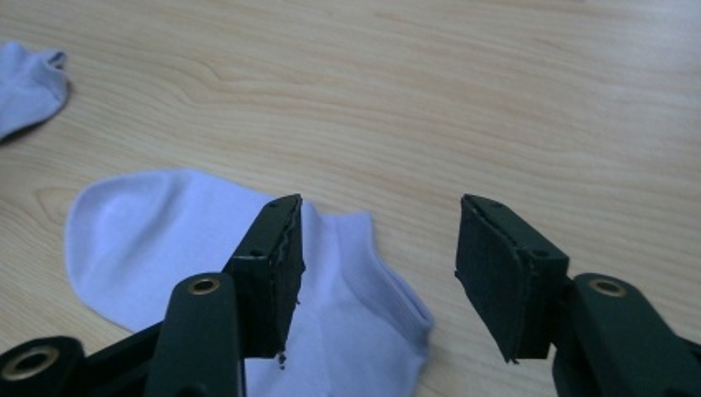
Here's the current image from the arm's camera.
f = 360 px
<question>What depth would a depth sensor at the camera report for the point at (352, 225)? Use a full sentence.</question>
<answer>The distance between the camera and the point at (352, 225) comes out to 17.0 cm.</answer>
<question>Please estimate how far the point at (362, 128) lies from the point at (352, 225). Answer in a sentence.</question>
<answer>The point at (362, 128) and the point at (352, 225) are 6.6 cm apart.</answer>
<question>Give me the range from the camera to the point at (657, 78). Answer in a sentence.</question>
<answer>The image puts the point at (657, 78) at a depth of 20.9 cm.</answer>
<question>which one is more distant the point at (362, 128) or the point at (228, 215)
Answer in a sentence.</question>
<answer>Seen from the camera, of the point at (362, 128) and the point at (228, 215) the further one is the point at (362, 128).</answer>
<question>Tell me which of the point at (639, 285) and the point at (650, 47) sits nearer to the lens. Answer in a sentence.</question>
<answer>Of the two, the point at (639, 285) and the point at (650, 47), the one nearest the camera is the point at (639, 285).</answer>
